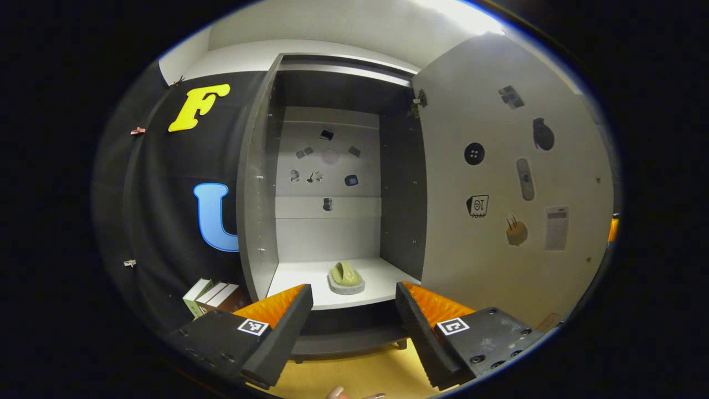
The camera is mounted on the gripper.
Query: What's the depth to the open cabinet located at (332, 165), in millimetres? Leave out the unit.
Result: 598
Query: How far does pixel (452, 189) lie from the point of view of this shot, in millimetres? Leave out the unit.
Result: 288
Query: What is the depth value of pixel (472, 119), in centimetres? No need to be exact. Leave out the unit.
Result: 22
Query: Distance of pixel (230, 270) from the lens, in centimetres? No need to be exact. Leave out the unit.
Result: 57
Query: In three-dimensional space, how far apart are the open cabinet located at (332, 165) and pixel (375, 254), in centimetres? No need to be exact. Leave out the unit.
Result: 39
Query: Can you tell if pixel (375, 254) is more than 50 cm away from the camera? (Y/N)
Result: Y.
